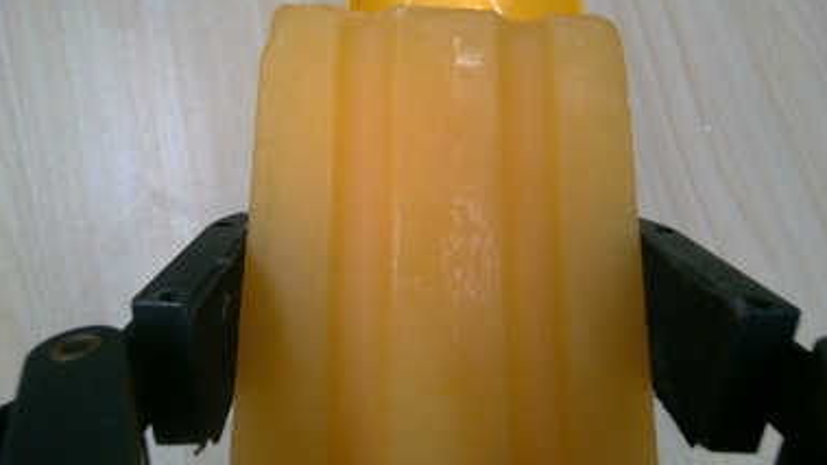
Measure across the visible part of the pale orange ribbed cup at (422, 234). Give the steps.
True size ≈ 6.5 cm
Opposite edges: (249, 234), (638, 234)
Apparent size = 638 - 249 = 389 px
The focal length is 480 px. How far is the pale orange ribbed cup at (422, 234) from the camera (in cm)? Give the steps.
Depth = focal length × true size / apparent size = 480 × 6.5 / 389 = 8.0 cm
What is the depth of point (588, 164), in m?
0.079
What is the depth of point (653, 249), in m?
0.077
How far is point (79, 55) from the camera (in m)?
0.201
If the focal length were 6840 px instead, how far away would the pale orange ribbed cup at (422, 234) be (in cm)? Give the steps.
Depth = focal length × true size / apparent size = 6840 × 6.5 / 389 = 114.3 cm
